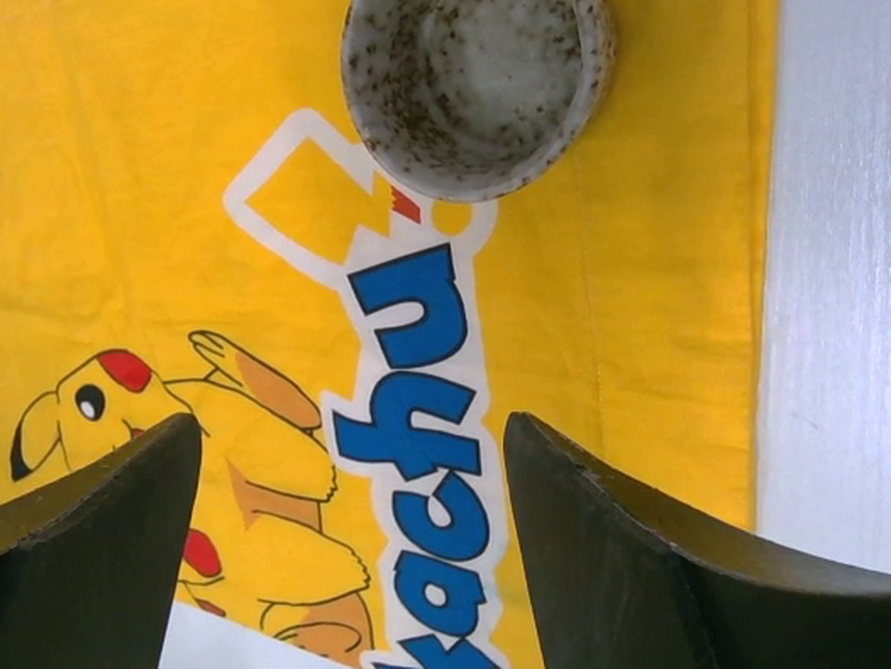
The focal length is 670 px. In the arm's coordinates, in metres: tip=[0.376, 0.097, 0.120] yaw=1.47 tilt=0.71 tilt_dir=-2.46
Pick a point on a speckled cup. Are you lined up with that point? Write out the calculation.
Speckled cup: pixel (478, 43)
Where the gripper would land if lowered straight down: (505, 297)
Offset right in the picture ≈ -0.013 m
Offset up in the picture ≈ 0.081 m
Picture right, in the arm's axes = (cos(yaw), sin(yaw)) = (cos(1.47), sin(1.47)) = (0.101, 0.995)
Picture up, in the arm's axes = (-sin(yaw), cos(yaw)) = (-0.995, 0.101)
Move = offset right * picture right + offset up * picture up = -0.013 * (0.101, 0.995) + 0.081 * (-0.995, 0.101) = (-0.082, -0.005) m
New position = tip + move = (0.376, 0.097) + (-0.082, -0.005) = (0.294, 0.092) m
Distance to move = sqrt((-0.082)^2 + (-0.005)^2) = 0.082 m
Lined up (within 0.02 m)? 0.082 >= 0.02, so no
